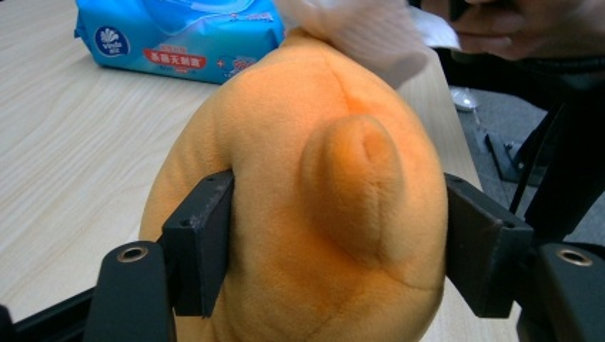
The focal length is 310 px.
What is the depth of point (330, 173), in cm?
7.3
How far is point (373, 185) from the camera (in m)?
0.068
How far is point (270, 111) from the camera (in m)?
0.087
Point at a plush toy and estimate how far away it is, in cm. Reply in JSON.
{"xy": [314, 131], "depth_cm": 8.0}
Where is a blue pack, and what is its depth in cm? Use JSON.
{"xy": [194, 39], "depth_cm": 27.8}
